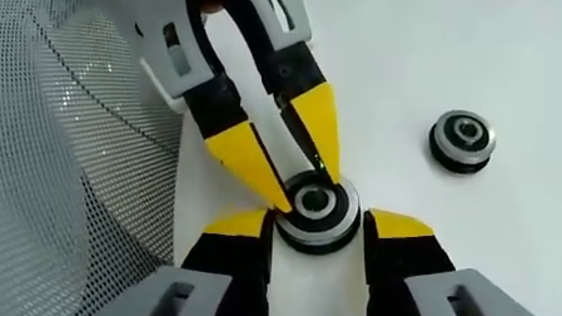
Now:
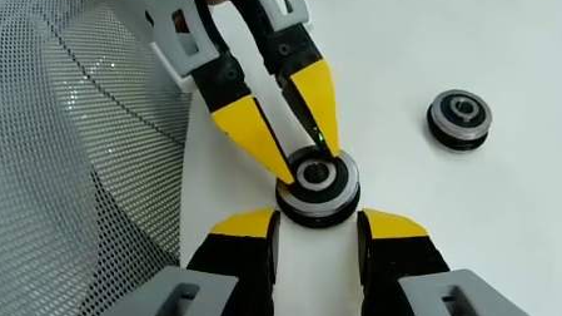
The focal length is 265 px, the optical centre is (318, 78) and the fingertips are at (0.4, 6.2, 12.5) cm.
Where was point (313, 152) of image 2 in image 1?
[313, 177]
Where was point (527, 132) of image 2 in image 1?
[529, 152]
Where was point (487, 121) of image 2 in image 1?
[490, 144]
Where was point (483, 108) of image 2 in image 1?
[487, 130]
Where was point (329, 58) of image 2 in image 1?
[331, 79]
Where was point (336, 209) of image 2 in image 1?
[335, 237]
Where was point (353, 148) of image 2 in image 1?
[354, 173]
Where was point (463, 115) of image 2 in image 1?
[467, 139]
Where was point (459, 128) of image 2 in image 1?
[462, 152]
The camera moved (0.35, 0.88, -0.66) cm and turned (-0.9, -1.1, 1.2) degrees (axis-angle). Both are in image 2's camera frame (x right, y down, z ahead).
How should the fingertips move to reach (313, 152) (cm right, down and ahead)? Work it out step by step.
Same point in image 1: (313, 177)
Lens distortion: too large to triangulate
Depth ≈ 13.5 cm
Right of the camera = (x − centre x) × depth / focal length = (313 − 318) × 13.5 / 265 = -0.3 cm
Down from the camera = (y − centre y) × depth / focal length = (152 − 78) × 13.5 / 265 = 3.8 cm
From the fingertips = (right, down, depth) − fingertips = (-0.3, 3.8, 13.5) − (0.4, 6.2, 12.5) = (-0.7, -2.4, 1.0) cm
Between the fingers? no
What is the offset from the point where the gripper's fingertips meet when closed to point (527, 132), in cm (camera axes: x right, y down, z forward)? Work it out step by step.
Same point in image 1: (529, 152)
Lens distortion: too large to triangulate
Depth ≈ 14.6 cm
Right of the camera ≈ 15.2 cm
Down from the camera ≈ 3.9 cm
From the fingertips = (right, down, depth) − fingertips = (15.2, 3.9, 14.6) − (0.4, 6.2, 12.5) = (14.8, -2.3, 2.1) cm
Between the fingers? no
